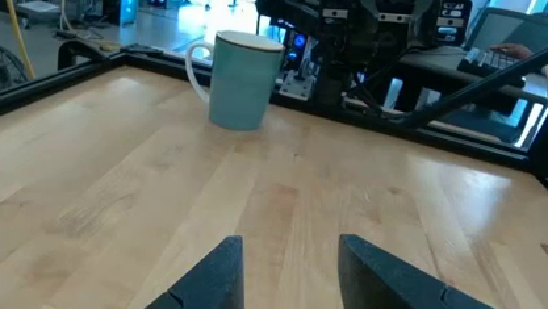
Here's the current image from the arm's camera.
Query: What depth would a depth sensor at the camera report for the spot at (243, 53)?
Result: About 55 centimetres.
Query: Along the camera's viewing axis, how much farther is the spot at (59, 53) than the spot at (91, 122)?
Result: The spot at (59, 53) is 18 centimetres farther back.
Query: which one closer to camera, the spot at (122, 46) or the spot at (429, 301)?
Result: I'd say the spot at (429, 301).
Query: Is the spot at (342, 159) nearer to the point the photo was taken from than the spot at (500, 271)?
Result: no
